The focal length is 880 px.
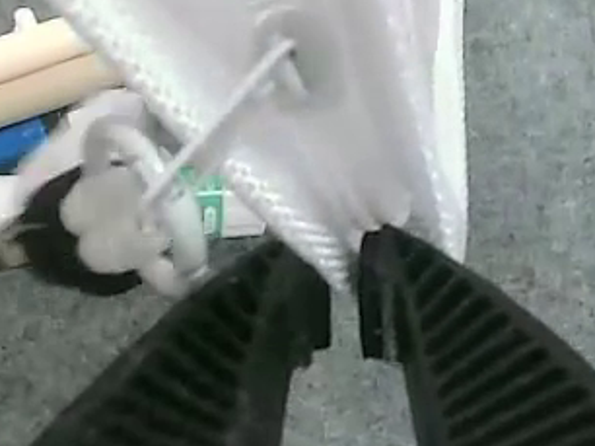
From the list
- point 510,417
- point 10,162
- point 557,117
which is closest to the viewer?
point 510,417

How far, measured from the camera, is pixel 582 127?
0.287m

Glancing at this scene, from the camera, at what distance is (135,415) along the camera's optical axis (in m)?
0.094

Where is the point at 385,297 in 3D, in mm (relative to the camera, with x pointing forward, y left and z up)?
(116, -12, -10)

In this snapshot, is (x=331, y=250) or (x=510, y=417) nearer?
(x=510, y=417)

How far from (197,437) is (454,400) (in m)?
0.027

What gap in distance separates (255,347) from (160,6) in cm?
4.0

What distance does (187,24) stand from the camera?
0.100 metres

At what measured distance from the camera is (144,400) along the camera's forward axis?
9.6cm

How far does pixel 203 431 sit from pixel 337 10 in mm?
47

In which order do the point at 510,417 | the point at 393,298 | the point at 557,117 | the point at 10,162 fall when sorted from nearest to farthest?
1. the point at 510,417
2. the point at 393,298
3. the point at 10,162
4. the point at 557,117

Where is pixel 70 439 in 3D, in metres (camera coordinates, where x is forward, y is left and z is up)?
(0.090, 0.021, -0.020)

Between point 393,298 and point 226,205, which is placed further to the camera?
point 226,205

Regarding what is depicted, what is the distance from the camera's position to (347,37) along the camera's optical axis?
0.101 meters

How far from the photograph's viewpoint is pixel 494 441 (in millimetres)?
90

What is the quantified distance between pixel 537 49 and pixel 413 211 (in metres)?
0.178

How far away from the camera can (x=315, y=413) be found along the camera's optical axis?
10.68 inches

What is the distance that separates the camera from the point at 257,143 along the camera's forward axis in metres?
0.107

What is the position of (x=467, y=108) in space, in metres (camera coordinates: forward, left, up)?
(0.276, -0.054, 0.036)

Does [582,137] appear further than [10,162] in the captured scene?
Yes

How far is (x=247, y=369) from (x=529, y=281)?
202mm

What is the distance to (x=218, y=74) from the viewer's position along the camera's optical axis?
102 millimetres

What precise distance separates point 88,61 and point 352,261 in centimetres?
13.9
